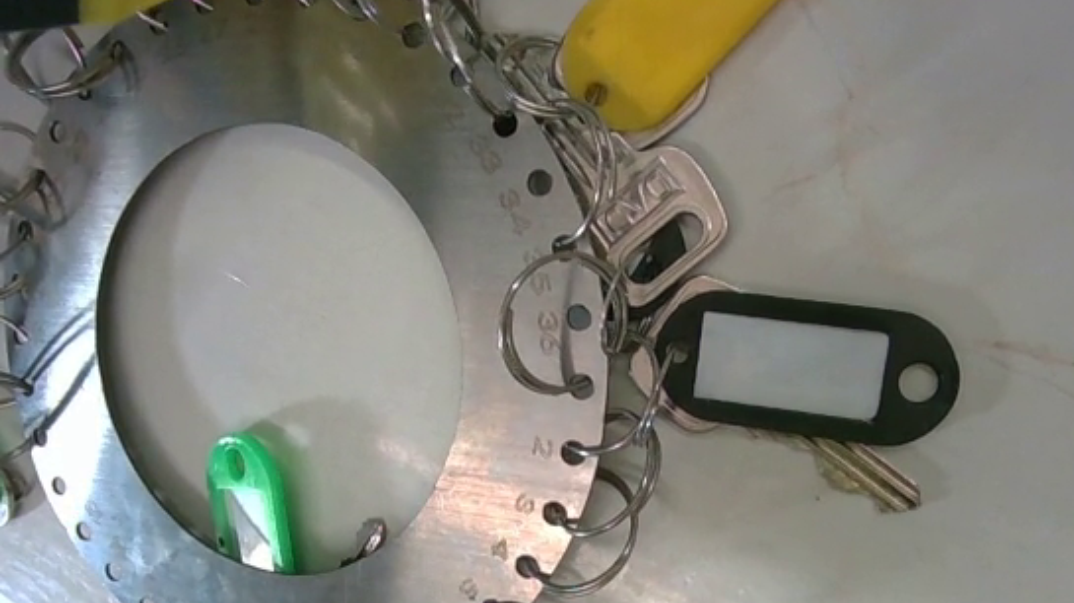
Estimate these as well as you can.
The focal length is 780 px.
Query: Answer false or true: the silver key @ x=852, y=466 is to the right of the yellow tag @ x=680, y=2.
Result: true
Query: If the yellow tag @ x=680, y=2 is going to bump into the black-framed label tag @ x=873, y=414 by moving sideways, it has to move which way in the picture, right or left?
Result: right
